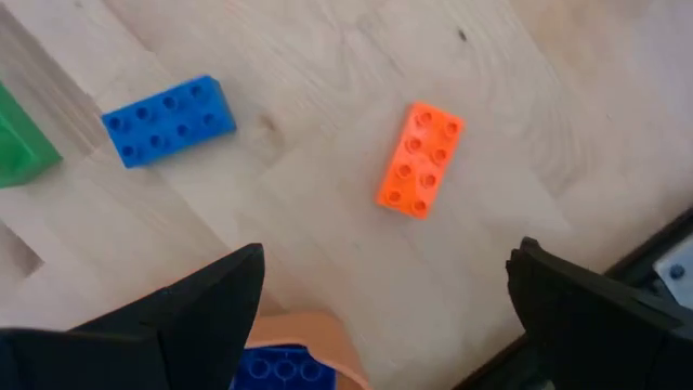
If you compare the blue block located at (168, 119) and the orange block located at (420, 159), the one nearest the gripper jaws is the orange block.
